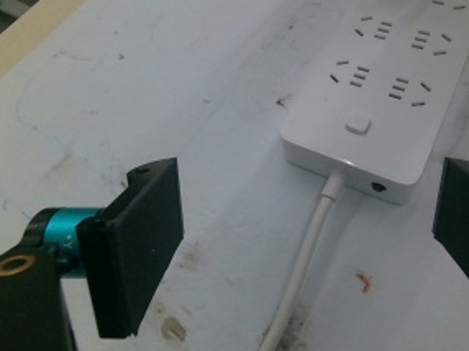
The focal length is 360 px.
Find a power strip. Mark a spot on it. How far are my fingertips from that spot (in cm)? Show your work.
Where the fingertips would meet: at (307, 199), depth ~ 11.4 cm
Power strip: at (359, 130), depth ~ 20.5 cm
Ahead = object depth - fingertip depth = 20.5 - 11.4 = 9.1 cm
Right of the fingertips ~ 3.8 cm
Down from the fingertips ~ -3.4 cm
Straight-line distance = sqrt(ahead**2 + right**2 + down**2) = sqrt(9.1**2 + 3.8**2 + (-3.4)**2) = 10.4 cm
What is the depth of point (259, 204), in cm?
23.0
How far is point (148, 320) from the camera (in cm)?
20.8
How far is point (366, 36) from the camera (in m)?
0.238
